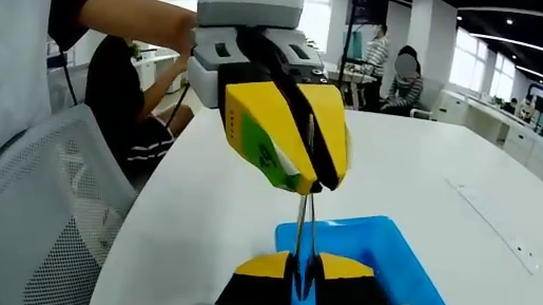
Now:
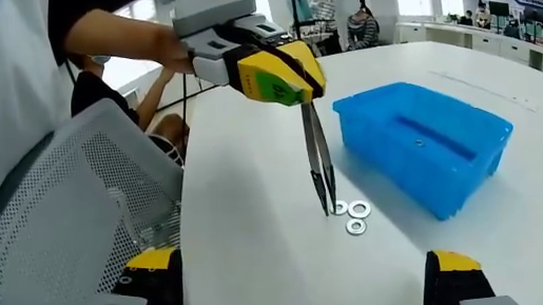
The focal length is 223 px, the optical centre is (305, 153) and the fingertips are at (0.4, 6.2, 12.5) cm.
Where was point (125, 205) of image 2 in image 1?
[73, 219]
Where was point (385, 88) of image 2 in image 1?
[363, 223]
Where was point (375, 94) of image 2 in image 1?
[346, 228]
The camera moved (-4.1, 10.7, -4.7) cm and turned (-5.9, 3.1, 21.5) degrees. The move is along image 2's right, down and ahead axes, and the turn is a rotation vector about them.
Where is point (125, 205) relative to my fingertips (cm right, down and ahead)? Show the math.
Same point in image 1: (73, 219)
Lens distortion: too large to triangulate
Estimated depth ≈ 19.5 cm
Right of the camera ≈ -21.3 cm
Down from the camera ≈ 6.1 cm
Offset = (right, down, depth) - fingertips = (-21.3, 6.1, 19.5) - (0.4, 6.2, 12.5) = (-21.7, -0.1, 7.0) cm
Would the fingertips close on that exact spot? no
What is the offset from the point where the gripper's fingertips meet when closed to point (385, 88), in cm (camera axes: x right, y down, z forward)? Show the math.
Same point in image 1: (363, 223)
Lens distortion: too large to triangulate
Estimated depth ≈ 26.5 cm
Right of the camera ≈ 10.2 cm
Down from the camera ≈ -8.4 cm
Offset = (right, down, depth) - fingertips = (10.2, -8.4, 26.5) - (0.4, 6.2, 12.5) = (9.8, -14.6, 14.0) cm
Would the fingertips close on that exact spot? no
